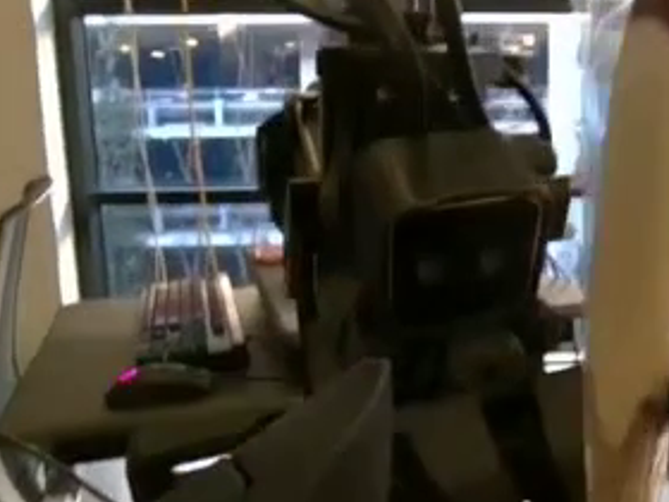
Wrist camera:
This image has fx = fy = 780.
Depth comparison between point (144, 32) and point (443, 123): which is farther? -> point (144, 32)
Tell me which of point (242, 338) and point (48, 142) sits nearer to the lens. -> point (242, 338)
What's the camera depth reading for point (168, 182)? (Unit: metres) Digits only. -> 3.68
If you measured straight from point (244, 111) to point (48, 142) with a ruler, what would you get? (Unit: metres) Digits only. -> 0.81
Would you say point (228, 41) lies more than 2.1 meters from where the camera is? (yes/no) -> yes
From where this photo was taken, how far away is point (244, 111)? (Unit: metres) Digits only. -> 3.59
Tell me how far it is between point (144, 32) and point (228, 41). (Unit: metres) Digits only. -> 0.36
